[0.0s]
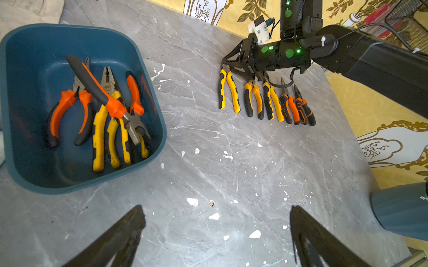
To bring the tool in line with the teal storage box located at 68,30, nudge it left.
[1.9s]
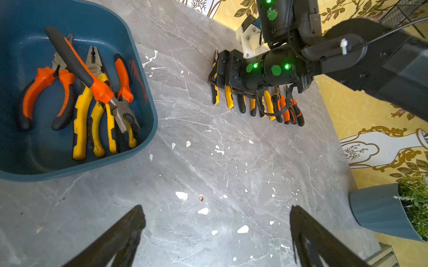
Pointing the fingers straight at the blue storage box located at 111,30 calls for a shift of 0.19 m left and 0.12 m up.
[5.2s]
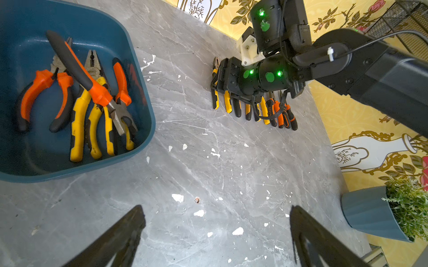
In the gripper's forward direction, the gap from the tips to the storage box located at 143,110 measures 0.17 m.
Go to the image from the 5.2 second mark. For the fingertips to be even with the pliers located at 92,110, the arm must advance 0.16 m.
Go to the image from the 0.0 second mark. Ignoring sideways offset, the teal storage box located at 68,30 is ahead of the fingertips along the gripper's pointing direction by 0.22 m.
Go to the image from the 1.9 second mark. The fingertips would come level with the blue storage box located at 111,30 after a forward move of 0.25 m.
